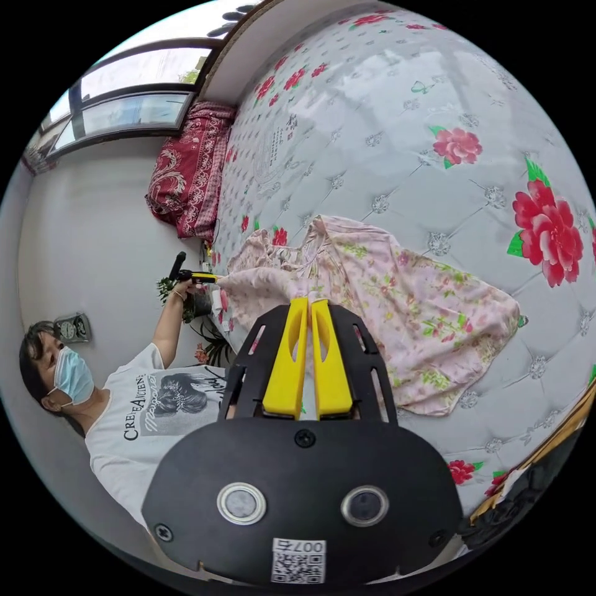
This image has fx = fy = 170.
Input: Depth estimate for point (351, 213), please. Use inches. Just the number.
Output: 11.2
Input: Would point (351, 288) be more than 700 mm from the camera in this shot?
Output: no
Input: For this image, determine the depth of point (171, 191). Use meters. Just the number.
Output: 0.886
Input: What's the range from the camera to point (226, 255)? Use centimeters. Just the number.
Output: 90.2
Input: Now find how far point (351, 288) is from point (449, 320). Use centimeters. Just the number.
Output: 17.0
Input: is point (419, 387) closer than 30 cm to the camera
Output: yes
